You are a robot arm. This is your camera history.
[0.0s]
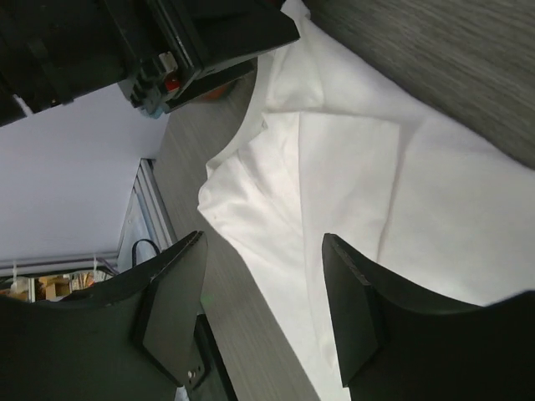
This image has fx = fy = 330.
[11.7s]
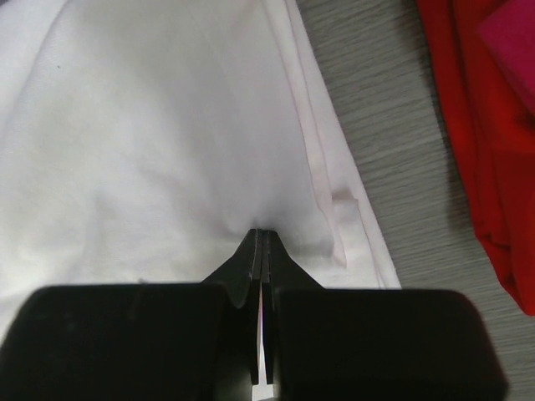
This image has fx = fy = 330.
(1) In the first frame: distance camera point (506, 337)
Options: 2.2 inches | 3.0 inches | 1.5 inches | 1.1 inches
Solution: 1.5 inches
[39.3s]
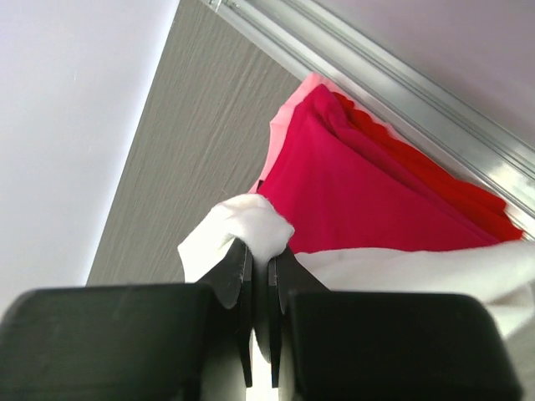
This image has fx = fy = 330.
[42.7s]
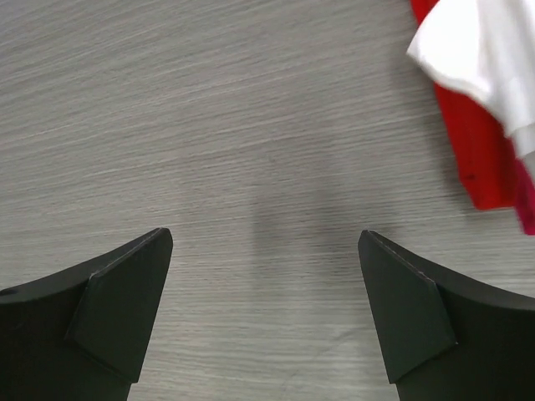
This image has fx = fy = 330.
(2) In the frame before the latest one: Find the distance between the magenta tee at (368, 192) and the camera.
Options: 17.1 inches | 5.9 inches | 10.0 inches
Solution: 10.0 inches
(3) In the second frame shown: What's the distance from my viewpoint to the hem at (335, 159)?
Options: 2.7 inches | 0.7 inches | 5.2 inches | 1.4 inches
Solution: 5.2 inches
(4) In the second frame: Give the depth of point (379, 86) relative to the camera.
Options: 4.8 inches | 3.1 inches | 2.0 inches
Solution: 4.8 inches
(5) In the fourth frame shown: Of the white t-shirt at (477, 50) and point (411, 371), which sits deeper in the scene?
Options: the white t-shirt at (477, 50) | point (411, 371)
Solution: the white t-shirt at (477, 50)
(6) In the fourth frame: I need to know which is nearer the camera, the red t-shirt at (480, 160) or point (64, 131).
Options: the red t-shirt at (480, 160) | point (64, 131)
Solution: the red t-shirt at (480, 160)
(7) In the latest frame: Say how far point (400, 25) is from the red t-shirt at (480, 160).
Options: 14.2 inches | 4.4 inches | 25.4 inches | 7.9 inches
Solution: 4.4 inches
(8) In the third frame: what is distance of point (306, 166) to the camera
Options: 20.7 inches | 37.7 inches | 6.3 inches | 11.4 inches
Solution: 11.4 inches
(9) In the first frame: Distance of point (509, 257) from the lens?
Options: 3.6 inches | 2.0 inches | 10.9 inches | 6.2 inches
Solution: 6.2 inches
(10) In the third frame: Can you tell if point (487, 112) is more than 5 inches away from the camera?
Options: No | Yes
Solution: Yes
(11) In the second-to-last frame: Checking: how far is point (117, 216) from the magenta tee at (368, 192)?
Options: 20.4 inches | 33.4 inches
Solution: 20.4 inches
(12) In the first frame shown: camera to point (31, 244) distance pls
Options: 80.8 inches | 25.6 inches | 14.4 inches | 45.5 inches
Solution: 25.6 inches
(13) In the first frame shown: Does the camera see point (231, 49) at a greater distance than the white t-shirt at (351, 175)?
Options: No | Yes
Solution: No
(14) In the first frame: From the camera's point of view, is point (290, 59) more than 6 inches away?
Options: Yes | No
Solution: Yes
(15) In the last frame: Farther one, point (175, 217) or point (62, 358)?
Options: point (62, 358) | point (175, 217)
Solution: point (175, 217)
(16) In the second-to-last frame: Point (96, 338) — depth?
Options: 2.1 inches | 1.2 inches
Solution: 1.2 inches
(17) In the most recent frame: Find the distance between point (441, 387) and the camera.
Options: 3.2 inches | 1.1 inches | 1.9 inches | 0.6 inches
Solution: 3.2 inches
